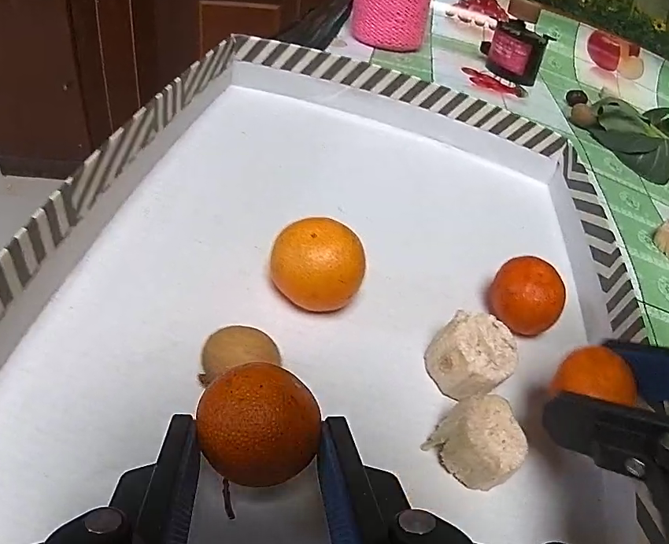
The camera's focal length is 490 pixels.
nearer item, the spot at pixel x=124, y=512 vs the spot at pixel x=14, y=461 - the spot at pixel x=124, y=512
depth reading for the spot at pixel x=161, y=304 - 0.163 m
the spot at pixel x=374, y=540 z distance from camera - 0.074 m
